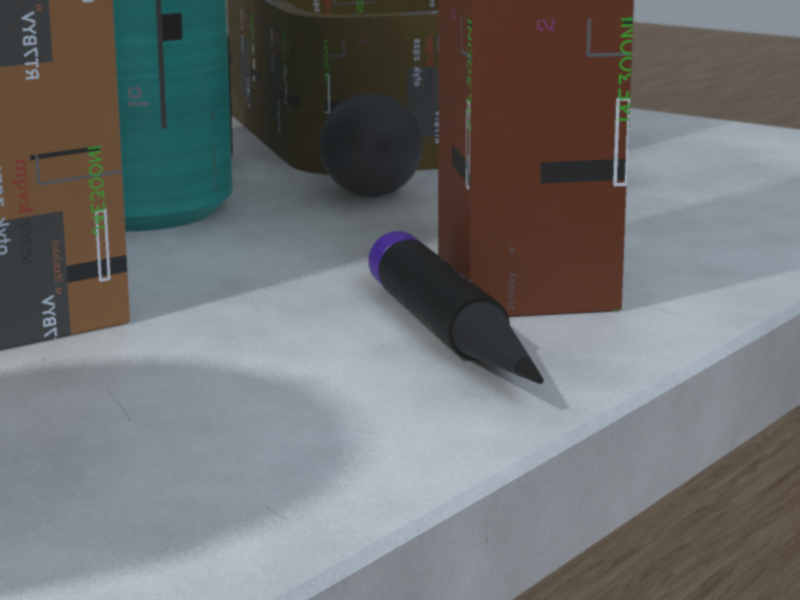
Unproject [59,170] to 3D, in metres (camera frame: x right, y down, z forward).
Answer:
(-0.080, -0.031, 0.390)

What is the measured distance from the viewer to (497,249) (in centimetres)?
41.0

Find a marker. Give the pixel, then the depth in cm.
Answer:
(449, 304), 38.4 cm

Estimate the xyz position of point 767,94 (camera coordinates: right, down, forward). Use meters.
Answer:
(0.940, -0.526, 4.240)

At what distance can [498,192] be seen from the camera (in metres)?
0.405

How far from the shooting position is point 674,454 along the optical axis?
380mm

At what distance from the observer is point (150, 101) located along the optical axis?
48.1cm

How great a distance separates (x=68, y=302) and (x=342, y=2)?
0.315 meters

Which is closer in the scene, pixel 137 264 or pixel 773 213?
pixel 137 264

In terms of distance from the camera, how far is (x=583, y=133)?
15.92 inches

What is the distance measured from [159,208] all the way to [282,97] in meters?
0.105

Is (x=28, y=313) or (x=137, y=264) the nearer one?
(x=28, y=313)

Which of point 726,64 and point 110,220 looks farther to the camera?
point 726,64

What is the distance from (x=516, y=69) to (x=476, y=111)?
0.014 m

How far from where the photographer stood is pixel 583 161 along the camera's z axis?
406 mm

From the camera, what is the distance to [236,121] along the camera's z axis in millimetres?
658

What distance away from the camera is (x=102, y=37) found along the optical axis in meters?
0.389

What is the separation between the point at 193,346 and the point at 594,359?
9.5 centimetres
